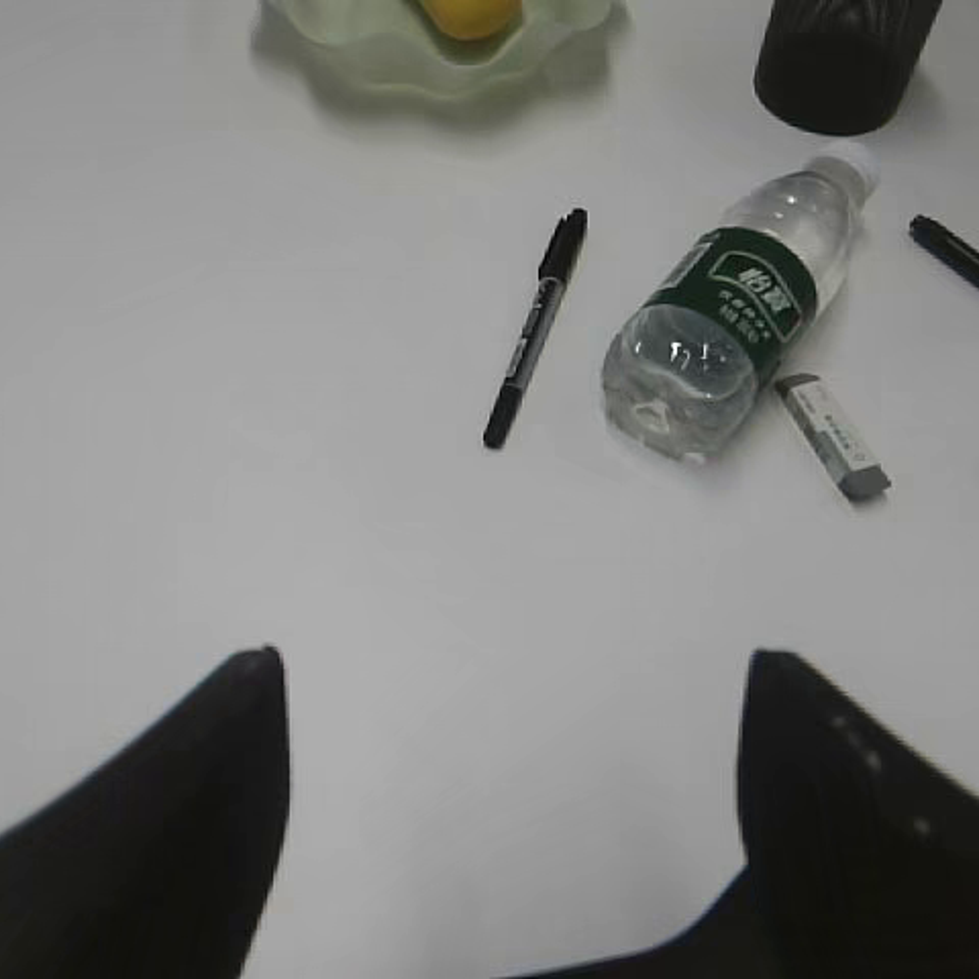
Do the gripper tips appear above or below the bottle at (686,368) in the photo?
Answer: Below.
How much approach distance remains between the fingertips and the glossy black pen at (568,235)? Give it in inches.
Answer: 14.6 inches.
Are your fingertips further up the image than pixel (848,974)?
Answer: Yes.
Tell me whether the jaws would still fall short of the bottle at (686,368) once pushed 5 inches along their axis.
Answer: Yes.
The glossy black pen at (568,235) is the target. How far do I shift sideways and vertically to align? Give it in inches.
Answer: 1.2 inches right; 0.0 inches up.
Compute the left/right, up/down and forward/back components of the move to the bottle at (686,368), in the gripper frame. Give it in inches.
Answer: 2.8 inches right; 1.3 inches down; 10.4 inches forward.
